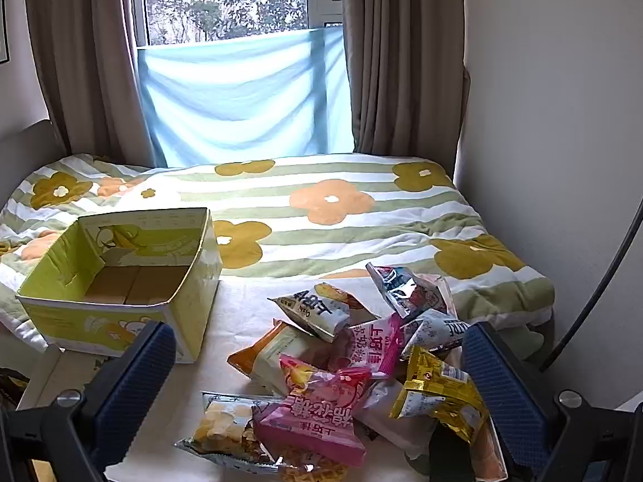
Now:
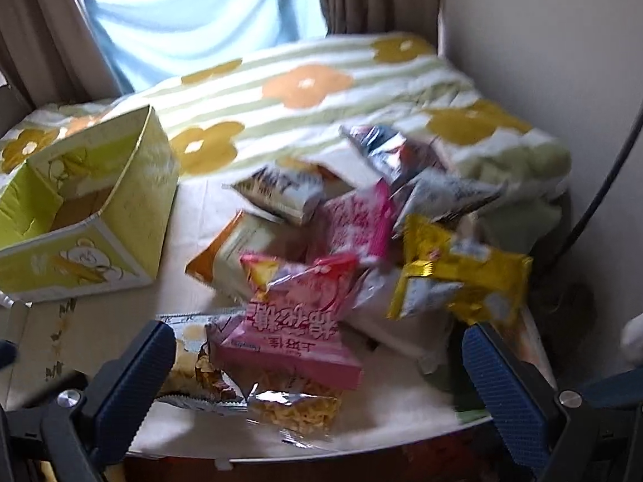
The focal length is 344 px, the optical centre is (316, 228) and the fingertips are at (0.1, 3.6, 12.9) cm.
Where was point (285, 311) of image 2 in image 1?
[316, 404]
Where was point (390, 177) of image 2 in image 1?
[402, 313]
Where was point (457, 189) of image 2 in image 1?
[452, 327]
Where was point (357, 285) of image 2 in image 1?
[368, 392]
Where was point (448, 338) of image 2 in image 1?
[430, 436]
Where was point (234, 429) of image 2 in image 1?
out of view
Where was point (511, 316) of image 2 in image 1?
[480, 422]
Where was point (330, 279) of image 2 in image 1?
[350, 385]
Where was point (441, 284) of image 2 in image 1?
[430, 397]
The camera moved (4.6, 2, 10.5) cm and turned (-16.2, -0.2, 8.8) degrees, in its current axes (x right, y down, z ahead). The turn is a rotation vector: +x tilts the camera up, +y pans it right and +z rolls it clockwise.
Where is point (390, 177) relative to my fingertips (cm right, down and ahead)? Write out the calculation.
Same point in image 1: (402, 313)
Lens distortion: too large to triangulate
Depth by eye ~ 34.0 cm
Right of the camera ~ 7.5 cm
Down from the camera ~ -5.2 cm
Offset = (right, down, depth) - fingertips = (7.5, -5.2, 34.0) - (0.1, 3.6, 12.9) = (7.4, -8.8, 21.1) cm
Between the fingers? no
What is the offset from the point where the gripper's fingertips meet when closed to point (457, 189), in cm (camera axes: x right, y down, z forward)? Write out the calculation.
Same point in image 1: (452, 327)
Lens distortion: too large to triangulate
Depth by eye ~ 30.1 cm
Right of the camera ~ 13.2 cm
Down from the camera ~ -3.7 cm
Offset = (right, down, depth) - fingertips = (13.2, -3.7, 30.1) - (0.1, 3.6, 12.9) = (13.1, -7.3, 17.2) cm
Between the fingers? no
